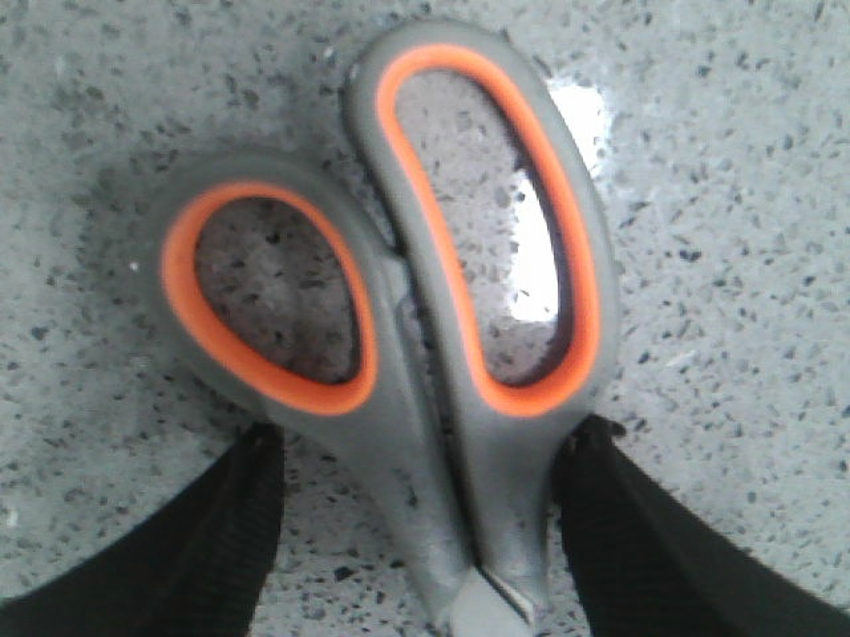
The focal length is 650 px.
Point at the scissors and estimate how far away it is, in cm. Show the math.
Pixel: (473, 556)
Endpoints: (317, 441), (590, 181)
Span in pixels = √((590 - 317)² + (441 - 181)²) = 377 px
Actual span ≈ 6.6 cm
Distance from the camera = focal length · actual span / span in pixels = 650 · 6.6 / 377 = 11.4 cm
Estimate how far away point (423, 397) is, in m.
0.117
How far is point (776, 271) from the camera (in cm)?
12.3
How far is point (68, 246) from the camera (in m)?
0.119
